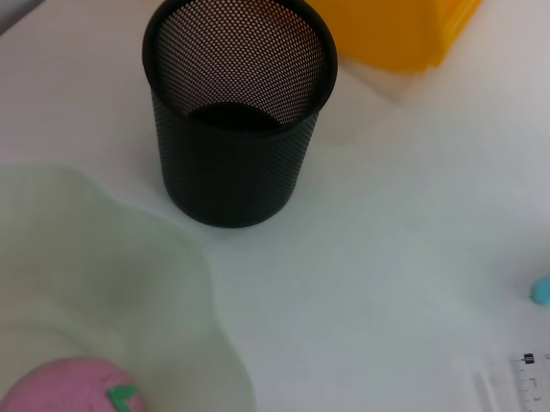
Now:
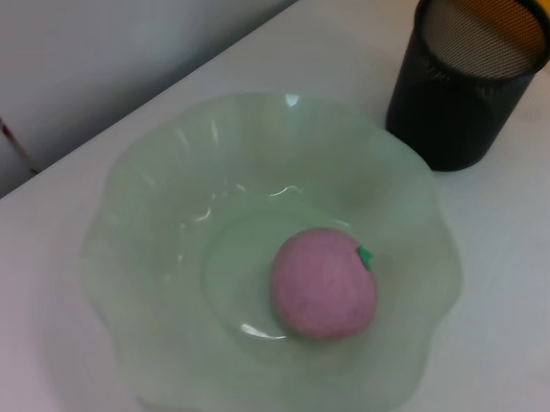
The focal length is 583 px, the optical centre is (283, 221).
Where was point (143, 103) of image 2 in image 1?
out of view
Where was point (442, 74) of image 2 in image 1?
[188, 127]
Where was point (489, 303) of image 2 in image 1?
[311, 400]
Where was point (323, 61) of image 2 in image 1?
[69, 93]
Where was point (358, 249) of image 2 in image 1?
[108, 391]
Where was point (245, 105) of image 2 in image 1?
out of view
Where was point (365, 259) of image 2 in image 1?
[120, 404]
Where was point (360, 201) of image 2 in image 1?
[127, 294]
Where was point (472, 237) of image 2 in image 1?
[284, 311]
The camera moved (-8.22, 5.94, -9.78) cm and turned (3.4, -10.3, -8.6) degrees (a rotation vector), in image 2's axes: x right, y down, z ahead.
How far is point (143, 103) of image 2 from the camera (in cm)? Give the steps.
Match in image 1: out of view, so can't triangulate
Depth by eye: about 47.1 cm
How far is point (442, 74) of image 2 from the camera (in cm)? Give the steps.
Match in image 1: (188, 127)
Lens distortion: small
Without the rotation = (188, 127) rotated by (-3.4, 10.3, 8.6) degrees = (306, 158)
Parallax in x = 306 - 442 = -136 px
Pixels from centre = 306 - 283 = 23 px
Depth = (focal length * move right - pixels from centre * move ahead) / parallax = (583 * (-8.22) - 23 * (-9.78)) / (-136) = (-4792.26 - (-224.94)) / (-136) = -4567.32 / (-136) = 33.6 cm
